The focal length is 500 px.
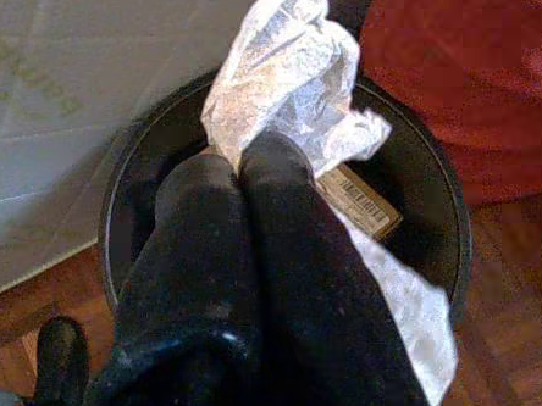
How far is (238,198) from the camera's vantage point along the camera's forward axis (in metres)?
0.070

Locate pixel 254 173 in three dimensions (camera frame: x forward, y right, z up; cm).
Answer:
(8.2, -0.3, 0.5)

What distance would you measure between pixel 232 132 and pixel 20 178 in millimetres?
335

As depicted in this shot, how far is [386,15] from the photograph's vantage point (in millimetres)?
326

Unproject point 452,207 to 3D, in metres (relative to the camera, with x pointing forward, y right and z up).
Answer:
(0.388, 0.137, -0.004)

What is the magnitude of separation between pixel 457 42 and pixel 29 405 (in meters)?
0.548

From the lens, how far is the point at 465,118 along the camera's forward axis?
0.360 metres

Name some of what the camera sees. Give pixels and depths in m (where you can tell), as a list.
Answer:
- crumpled white wrapper (291, 64): 0.102 m
- black waste bin (422, 216)

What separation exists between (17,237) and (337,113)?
1.497 ft

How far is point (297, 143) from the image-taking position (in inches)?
4.37

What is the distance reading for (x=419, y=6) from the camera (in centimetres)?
28.9

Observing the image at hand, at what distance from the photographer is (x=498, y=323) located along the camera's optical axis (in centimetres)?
65.1

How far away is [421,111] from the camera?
36.9cm

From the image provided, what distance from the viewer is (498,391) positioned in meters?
0.639

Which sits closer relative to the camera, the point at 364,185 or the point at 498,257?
the point at 364,185

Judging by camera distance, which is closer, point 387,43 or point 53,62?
point 53,62

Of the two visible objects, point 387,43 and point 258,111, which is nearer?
point 258,111

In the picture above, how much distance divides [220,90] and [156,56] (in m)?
0.241
